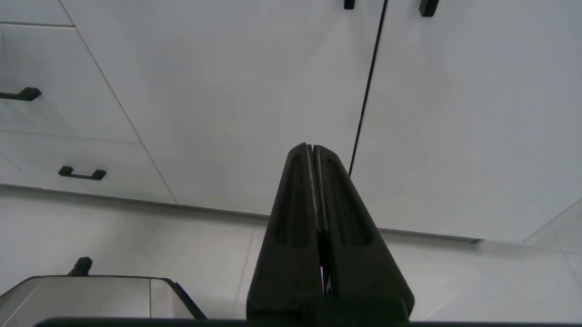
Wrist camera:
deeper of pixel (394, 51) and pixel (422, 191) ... pixel (422, 191)
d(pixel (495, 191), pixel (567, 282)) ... 16.1 inches
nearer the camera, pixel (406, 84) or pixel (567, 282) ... pixel (406, 84)
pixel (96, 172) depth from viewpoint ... 25.3 inches
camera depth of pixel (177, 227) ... 31.3 inches
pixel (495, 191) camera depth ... 21.1 inches
